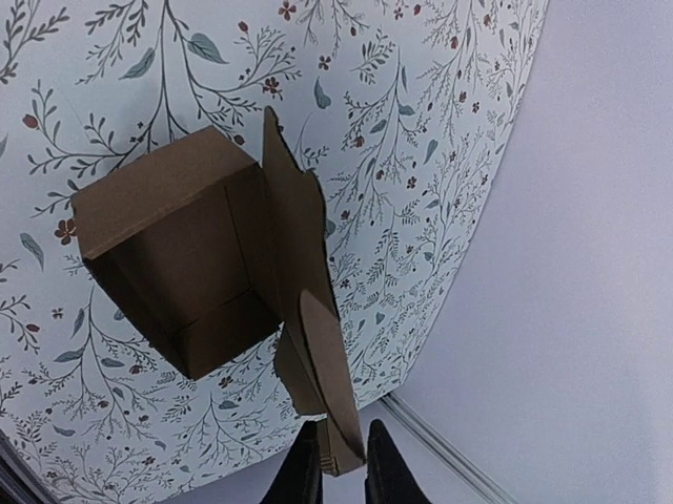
* **the cardboard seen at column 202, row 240 sideways correction (centimeters):** 10 to the left
